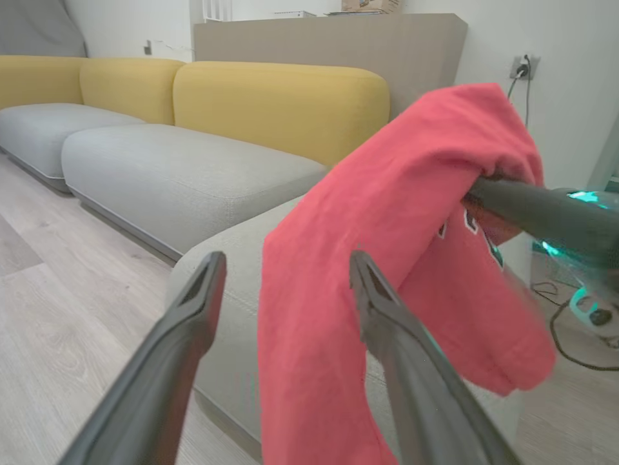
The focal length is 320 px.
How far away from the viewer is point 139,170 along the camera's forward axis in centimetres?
102.5

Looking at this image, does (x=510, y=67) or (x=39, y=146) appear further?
(x=39, y=146)

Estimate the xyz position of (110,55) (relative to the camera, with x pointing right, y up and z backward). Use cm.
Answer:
(-167.6, 148.8, -249.0)

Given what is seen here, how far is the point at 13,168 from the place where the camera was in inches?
73.26

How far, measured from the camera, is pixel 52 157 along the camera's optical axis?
4.685 feet

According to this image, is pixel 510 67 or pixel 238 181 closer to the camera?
pixel 238 181

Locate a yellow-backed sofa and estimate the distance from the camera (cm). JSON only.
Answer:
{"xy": [272, 103], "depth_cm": 132.7}

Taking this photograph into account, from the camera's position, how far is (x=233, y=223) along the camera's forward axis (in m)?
0.850

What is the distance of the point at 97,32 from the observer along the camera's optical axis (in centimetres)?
248.9

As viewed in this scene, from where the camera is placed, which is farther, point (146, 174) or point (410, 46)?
point (410, 46)

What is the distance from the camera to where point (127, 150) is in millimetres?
1118

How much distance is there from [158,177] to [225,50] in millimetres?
1159

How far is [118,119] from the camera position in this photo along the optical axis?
1.637 meters

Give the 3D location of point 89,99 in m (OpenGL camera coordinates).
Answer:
(-1.670, 1.011, -2.249)

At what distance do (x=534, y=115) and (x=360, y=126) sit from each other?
70.2cm

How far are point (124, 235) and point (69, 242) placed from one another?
0.199 m

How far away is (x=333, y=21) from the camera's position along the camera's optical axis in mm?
1327

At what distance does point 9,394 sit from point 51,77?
239.1 centimetres
